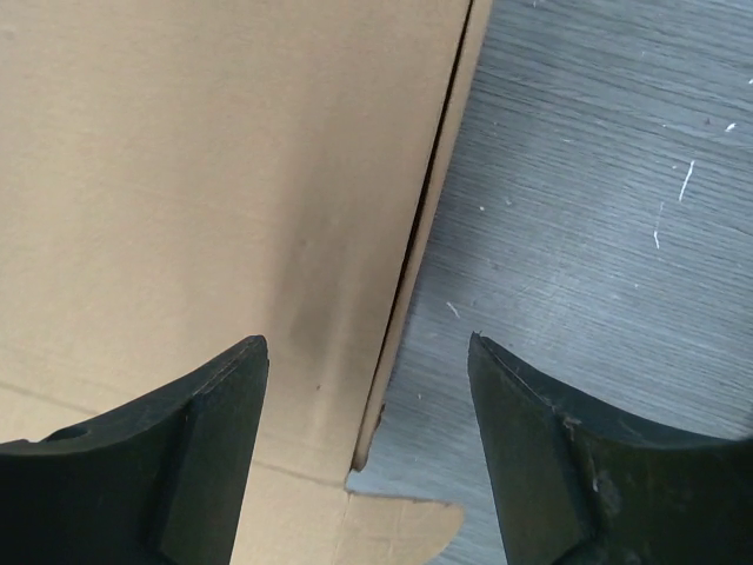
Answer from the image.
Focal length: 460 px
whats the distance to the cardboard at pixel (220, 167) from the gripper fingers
77 mm.

